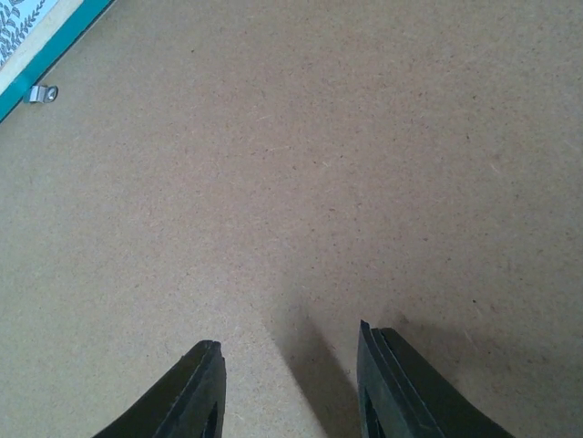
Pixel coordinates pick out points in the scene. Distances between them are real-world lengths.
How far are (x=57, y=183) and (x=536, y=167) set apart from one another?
0.184m

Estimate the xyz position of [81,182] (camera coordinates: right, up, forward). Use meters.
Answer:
(-0.092, 0.016, 0.168)

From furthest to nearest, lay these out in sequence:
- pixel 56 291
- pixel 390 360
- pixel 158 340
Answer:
1. pixel 56 291
2. pixel 158 340
3. pixel 390 360

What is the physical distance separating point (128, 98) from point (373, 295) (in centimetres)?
13.0

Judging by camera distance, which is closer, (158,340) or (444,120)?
(444,120)

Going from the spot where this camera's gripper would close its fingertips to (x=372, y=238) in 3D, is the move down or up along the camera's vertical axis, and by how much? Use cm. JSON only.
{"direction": "up", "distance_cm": 2.9}

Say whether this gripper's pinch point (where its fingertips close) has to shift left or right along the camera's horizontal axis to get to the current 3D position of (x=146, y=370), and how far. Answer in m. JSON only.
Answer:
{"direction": "left", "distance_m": 0.051}

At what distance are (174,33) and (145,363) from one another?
13.0 centimetres

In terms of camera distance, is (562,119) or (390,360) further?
(562,119)

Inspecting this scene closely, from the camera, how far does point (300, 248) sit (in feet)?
0.392

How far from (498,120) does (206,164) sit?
93mm

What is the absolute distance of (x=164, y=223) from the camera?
0.144 m

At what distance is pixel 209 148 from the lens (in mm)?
142

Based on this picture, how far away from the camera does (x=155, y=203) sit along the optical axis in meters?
0.148

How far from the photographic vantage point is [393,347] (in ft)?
0.261

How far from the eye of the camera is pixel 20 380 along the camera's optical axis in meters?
0.163

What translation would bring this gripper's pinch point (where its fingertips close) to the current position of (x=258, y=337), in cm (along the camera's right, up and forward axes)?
(-1.0, -0.2, 2.5)

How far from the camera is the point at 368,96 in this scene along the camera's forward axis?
4.66 inches

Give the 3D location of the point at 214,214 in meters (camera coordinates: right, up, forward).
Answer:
(-0.027, 0.001, 0.135)

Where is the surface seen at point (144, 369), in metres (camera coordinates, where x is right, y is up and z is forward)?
(-0.052, -0.053, 0.136)

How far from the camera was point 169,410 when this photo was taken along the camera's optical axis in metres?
0.058

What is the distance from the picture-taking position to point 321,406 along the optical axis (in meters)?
0.107

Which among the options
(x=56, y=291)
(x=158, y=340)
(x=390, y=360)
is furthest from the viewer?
(x=56, y=291)

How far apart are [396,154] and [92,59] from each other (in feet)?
0.496

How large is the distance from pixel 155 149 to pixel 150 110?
17 mm

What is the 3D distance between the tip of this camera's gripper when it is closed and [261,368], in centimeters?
2.6
